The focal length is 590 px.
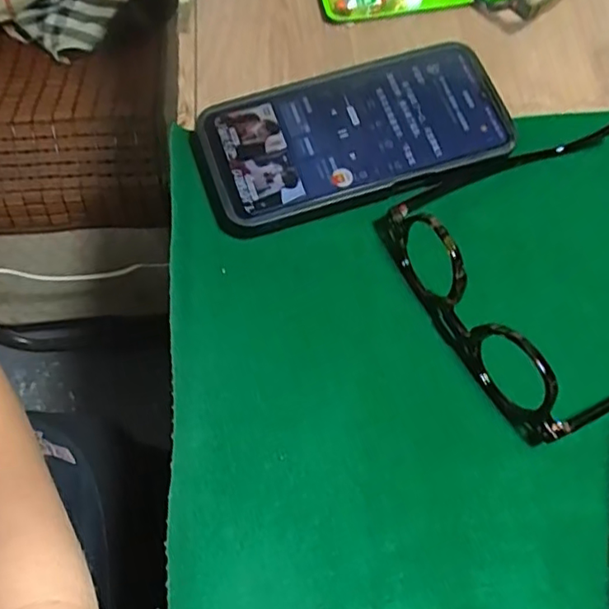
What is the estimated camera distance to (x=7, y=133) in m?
0.804

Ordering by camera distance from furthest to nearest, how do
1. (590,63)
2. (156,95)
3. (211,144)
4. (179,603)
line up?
(156,95) > (590,63) > (211,144) > (179,603)

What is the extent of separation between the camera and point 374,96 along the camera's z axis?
1.125ft

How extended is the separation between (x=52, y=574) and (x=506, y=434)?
0.209 m

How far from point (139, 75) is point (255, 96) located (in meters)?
0.574

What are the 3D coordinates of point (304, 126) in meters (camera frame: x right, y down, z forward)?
(-0.001, -0.098, 0.335)

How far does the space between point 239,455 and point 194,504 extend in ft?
0.101

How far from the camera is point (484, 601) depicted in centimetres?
25.1

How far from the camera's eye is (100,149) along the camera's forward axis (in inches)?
32.17

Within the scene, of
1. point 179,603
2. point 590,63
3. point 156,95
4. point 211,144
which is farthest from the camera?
point 156,95

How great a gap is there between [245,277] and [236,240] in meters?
0.022

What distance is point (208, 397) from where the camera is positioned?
0.283 meters

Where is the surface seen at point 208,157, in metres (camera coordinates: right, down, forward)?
(-0.053, -0.079, 0.325)

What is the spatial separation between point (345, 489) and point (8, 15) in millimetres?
905

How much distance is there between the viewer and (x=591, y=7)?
1.321 ft

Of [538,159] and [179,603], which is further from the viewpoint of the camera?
[538,159]

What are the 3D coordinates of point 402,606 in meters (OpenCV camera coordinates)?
(0.042, 0.131, 0.249)

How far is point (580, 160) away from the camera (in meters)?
0.346

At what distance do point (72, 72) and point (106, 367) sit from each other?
0.497 m

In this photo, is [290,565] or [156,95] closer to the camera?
[290,565]

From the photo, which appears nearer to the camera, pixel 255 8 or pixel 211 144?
pixel 211 144

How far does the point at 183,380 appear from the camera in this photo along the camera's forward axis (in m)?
0.282

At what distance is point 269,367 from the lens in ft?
0.973
